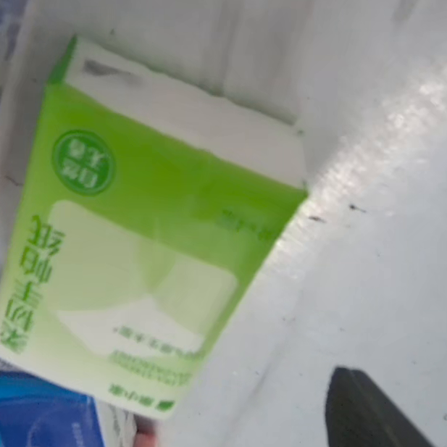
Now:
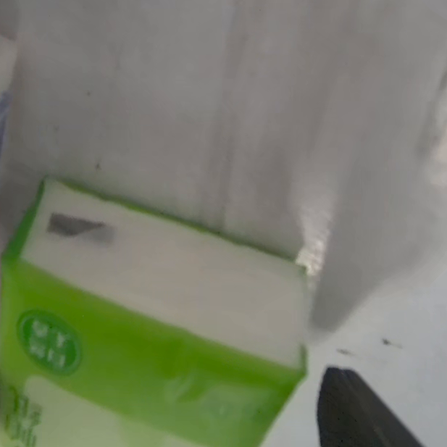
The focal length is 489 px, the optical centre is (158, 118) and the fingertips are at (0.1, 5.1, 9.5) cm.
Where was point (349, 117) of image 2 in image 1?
out of view
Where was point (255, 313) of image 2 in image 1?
[265, 149]
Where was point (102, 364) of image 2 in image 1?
[132, 181]
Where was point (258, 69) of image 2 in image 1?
out of view
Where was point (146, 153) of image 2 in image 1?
[159, 19]
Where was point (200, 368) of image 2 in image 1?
[218, 186]
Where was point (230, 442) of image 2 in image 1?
[236, 260]
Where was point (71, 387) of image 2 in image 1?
[97, 208]
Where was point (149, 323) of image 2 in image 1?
[176, 144]
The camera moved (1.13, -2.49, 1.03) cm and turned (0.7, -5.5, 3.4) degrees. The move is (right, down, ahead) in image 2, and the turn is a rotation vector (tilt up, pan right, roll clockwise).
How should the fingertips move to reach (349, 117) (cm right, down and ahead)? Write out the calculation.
Match in image 1: out of view, so can't triangulate
Estimated depth ≈ 8.0 cm
Right of the camera = (x − centre x) × depth / focal length = (349 − 158) × 8.0 / 489 = 3.1 cm
Down from the camera = (y − centre y) × depth / focal length = (117 − 118) × 8.0 / 489 = 0.0 cm
Offset = (right, down, depth) − fingertips = (3.1, 0.0, 8.0) − (0.1, 5.1, 9.5) = (3.0, -5.1, -1.5) cm
Between the fingers? no
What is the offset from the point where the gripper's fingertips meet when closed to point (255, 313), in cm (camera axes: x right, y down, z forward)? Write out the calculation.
Match in image 1: (265, 149)
Lens distortion: small
Corrected for the turn = (265, 149) rotated by (-0.7, 5.5, -3.4) degrees = (317, 148)
Disparity in y = 148 − 313 = -165 px
Pixels from centre = 148 − 118 = 30 px
Depth = (focal length × move down − pixels from centre × move ahead) / disparity = (489 × (-2.49) − 30 × 1.03) / (-165) = (-1217.61 − 30.9) / (-165) = -1248.51 / (-165) = 7.6 cm
Right of the camera ≈ 1.5 cm
Down from the camera ≈ 2.8 cm
Offset = (right, down, depth) − fingertips = (1.5, 2.8, 7.6) − (0.1, 5.1, 9.5) = (1.4, -2.3, -1.9) cm
Between the fingers? no
